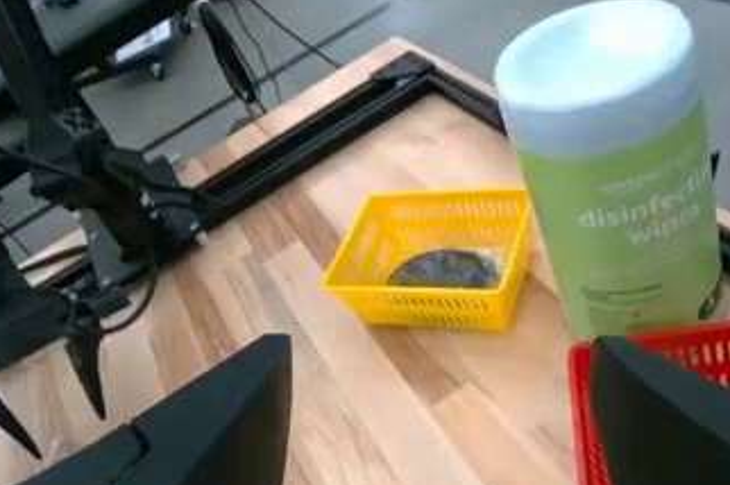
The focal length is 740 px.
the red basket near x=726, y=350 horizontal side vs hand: right
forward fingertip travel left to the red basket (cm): 28.7
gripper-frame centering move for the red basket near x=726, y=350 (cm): right by 19.8 and down by 15.6
